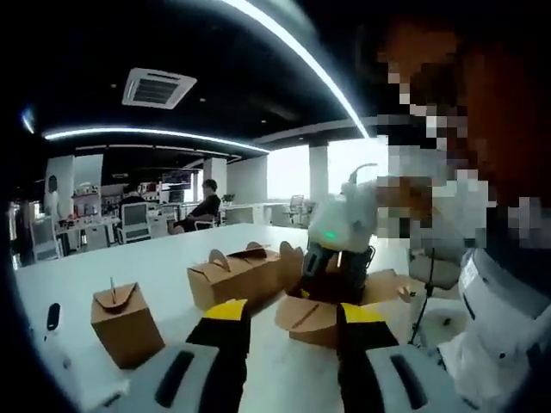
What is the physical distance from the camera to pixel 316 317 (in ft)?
0.542

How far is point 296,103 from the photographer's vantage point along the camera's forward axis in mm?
2838

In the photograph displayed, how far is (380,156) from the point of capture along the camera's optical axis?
391.9cm

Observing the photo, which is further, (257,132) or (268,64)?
(257,132)

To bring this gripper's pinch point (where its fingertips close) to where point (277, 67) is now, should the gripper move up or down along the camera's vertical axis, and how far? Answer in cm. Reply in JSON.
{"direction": "up", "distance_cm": 207.0}

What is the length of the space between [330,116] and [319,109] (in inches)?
15.42

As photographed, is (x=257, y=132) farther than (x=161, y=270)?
Yes

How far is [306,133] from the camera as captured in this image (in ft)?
14.296

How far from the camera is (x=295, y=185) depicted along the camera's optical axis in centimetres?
505.7

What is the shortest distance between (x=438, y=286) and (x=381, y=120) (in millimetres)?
3394

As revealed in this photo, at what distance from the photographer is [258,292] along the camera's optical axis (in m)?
0.331

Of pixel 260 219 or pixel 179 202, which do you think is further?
pixel 260 219

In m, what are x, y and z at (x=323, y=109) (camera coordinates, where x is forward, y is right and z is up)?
(3.091, 0.691, 2.216)

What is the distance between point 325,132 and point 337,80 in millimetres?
2321

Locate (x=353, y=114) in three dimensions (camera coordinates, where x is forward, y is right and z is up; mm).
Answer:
(2719, 1167, 1927)

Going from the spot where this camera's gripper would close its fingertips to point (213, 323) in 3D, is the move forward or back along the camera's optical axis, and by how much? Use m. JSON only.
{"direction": "back", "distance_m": 0.051}

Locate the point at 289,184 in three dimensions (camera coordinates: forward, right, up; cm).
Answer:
(514.4, 3.5, 104.3)

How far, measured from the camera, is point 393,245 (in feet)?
2.271

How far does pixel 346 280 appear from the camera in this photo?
0.237 m

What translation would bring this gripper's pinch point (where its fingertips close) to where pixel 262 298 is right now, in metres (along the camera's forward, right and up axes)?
(0.215, -0.050, -0.106)

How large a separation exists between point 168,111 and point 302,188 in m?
3.826

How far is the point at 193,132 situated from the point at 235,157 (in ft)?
8.011

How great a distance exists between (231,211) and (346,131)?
137.93 inches

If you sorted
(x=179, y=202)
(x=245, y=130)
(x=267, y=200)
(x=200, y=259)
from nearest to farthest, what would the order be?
(x=200, y=259) < (x=179, y=202) < (x=245, y=130) < (x=267, y=200)

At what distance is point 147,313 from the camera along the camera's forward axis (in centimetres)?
15.5

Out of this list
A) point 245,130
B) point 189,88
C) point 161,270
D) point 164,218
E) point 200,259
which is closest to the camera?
point 161,270

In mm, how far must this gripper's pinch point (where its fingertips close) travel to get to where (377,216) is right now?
121
